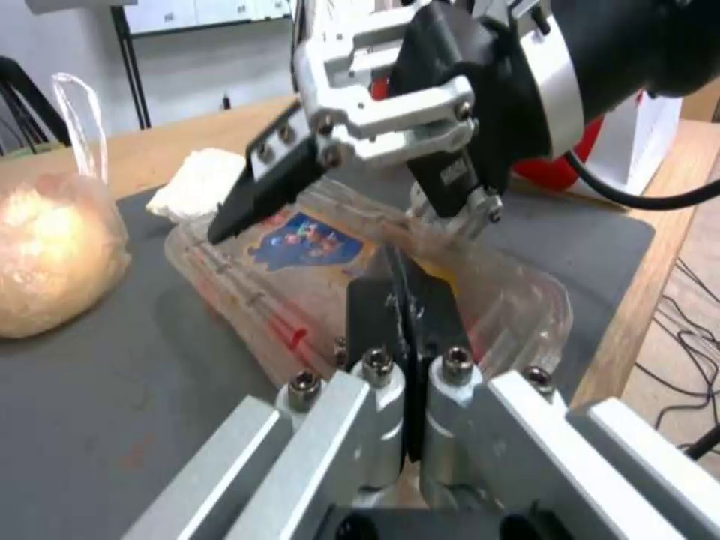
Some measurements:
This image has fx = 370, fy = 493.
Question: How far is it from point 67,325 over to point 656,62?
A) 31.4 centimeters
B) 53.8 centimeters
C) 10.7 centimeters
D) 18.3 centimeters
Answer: A) 31.4 centimeters

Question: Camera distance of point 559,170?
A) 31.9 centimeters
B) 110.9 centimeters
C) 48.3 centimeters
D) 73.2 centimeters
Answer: A) 31.9 centimeters

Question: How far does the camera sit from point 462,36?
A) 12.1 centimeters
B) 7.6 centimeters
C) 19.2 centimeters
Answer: A) 12.1 centimeters

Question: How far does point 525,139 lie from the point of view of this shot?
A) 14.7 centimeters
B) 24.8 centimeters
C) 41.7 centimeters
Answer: A) 14.7 centimeters

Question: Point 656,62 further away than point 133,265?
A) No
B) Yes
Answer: A) No

